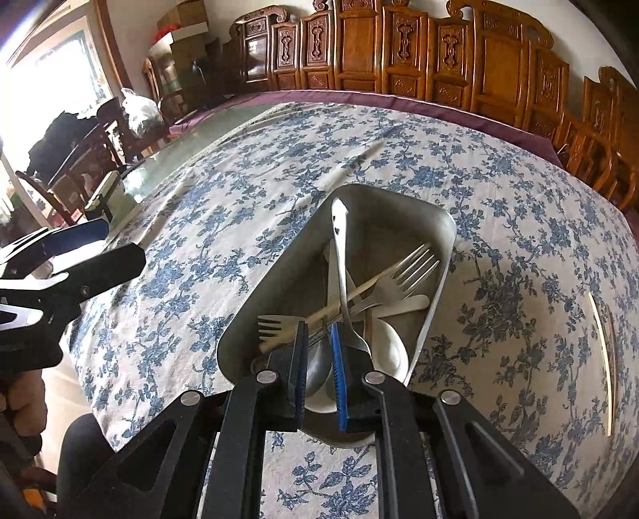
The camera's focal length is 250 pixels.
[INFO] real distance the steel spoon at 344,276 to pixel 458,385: 13.6 cm
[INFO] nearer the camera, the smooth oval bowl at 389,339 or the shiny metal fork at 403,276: the smooth oval bowl
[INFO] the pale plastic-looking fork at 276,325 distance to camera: 19.4 cm
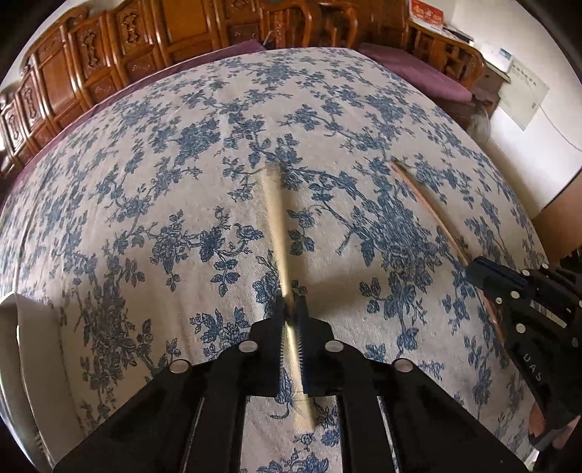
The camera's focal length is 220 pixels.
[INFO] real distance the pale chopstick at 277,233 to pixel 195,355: 9.6 cm
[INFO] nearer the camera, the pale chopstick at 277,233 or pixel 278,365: pixel 278,365
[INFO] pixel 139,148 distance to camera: 19.8 cm
